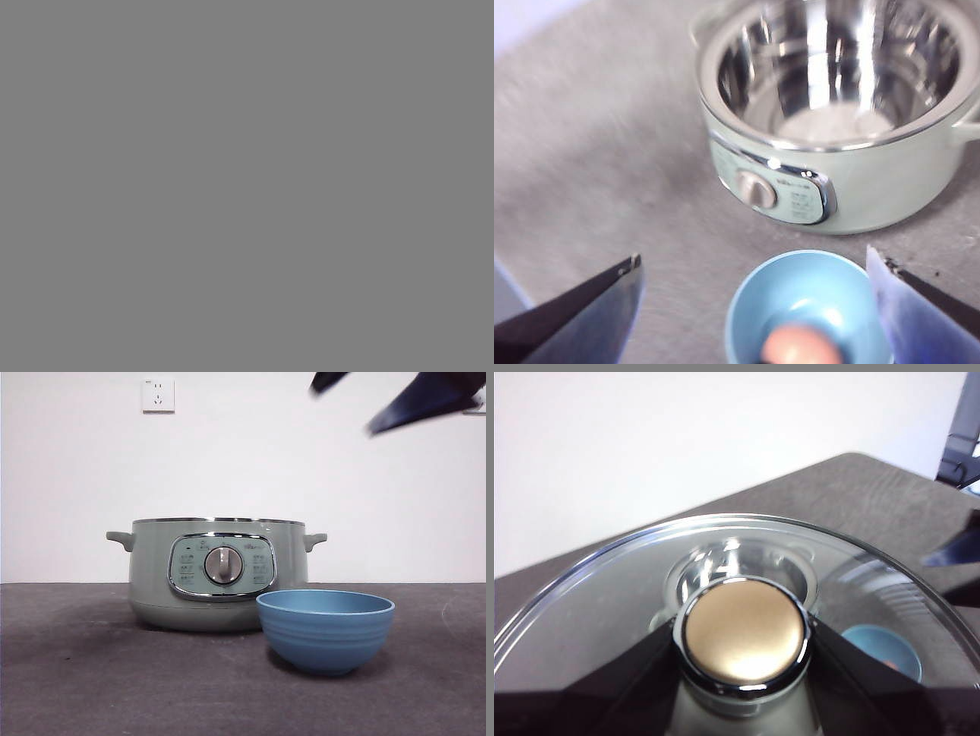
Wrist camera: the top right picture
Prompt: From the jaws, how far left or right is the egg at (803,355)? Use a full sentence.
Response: The TCP must translate sideways to align with the egg at (803,355), by 3.3cm right.

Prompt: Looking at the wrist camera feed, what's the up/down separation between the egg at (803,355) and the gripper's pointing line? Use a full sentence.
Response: To line the gripper up with the egg at (803,355) in its own frame, it must move 14.8cm down.

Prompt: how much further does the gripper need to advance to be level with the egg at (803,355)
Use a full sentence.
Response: Ignoring sideways offset, the egg at (803,355) is ahead of the fingertips along the approach axis by 11.0cm.

